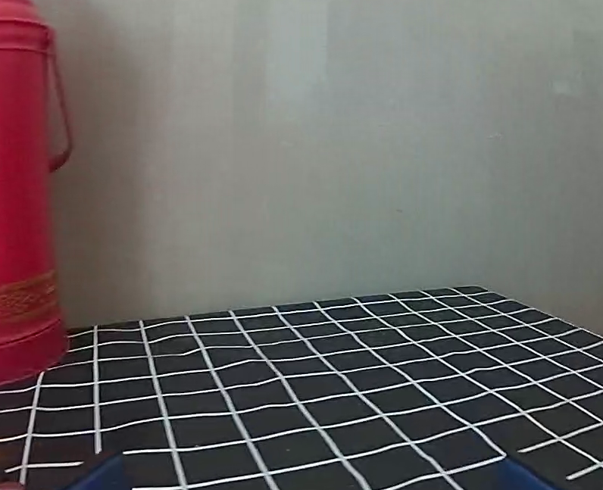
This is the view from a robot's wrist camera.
viewer distance to the surface at (142, 222) ... 0.555 metres.
greater camera distance (the surface at (384, 438), the surface at (432, 324)) ... The surface at (432, 324).
greater camera distance (the surface at (166, 447), the surface at (129, 367)) ... The surface at (129, 367).
est. distance the surface at (432, 324) to the surface at (129, 367) ... 0.291 metres.
the surface at (392, 357) distance to camera ... 0.464 metres.
the surface at (110, 47) camera range ... 0.519 metres.
